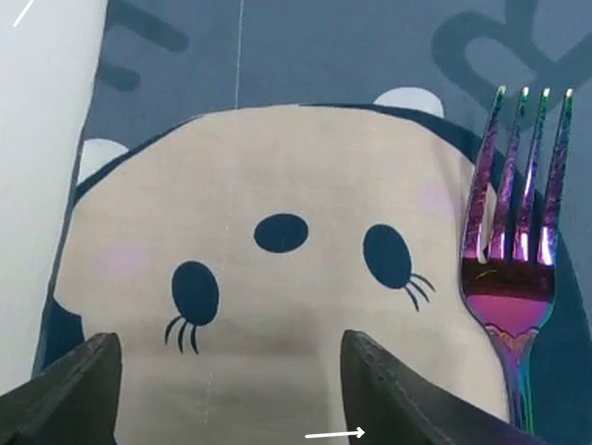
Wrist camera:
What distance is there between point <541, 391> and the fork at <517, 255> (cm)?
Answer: 3.8 cm.
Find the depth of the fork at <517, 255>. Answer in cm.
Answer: 18.0 cm.
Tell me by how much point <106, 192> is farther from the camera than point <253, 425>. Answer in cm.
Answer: 2.6 cm.
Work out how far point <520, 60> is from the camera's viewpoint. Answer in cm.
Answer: 21.0 cm.
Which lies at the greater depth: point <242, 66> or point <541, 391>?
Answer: Point <242, 66>.
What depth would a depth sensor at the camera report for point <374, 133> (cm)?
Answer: 19.6 cm.
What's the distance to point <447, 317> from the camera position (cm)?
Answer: 17.2 cm.
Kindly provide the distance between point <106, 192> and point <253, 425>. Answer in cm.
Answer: 8.3 cm.
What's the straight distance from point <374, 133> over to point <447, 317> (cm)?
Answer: 6.1 cm.
